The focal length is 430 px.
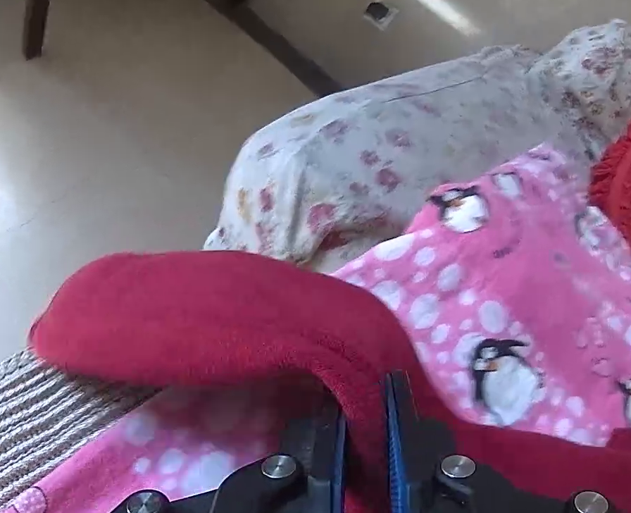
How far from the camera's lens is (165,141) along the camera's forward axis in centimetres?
96.4

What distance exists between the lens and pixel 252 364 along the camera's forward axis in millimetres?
132

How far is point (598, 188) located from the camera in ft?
1.941

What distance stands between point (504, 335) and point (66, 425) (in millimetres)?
231

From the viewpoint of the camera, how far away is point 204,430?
16.2 cm

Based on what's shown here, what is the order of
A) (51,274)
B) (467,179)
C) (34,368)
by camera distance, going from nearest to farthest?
(34,368), (467,179), (51,274)

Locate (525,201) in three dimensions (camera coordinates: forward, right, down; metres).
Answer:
(0.356, 0.188, -0.052)

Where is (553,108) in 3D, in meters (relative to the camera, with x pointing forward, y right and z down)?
(0.691, 0.437, -0.285)

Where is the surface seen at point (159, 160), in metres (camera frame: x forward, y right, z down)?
(0.928, -0.357, -0.219)

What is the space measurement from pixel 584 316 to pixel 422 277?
118mm

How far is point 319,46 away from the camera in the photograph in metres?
1.336

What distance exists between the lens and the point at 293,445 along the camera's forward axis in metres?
0.092

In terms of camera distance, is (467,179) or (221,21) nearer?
(467,179)

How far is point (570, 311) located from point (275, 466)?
235 millimetres

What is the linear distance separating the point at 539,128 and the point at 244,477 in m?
0.686

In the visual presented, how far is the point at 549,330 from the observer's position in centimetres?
23.2

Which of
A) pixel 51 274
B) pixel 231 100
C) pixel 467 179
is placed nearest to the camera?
pixel 467 179

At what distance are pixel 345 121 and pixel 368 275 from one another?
7.24 inches

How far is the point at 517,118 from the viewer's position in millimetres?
572

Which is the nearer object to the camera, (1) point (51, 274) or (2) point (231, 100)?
(1) point (51, 274)

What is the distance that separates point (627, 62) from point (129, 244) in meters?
1.006

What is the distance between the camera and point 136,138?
3.050ft
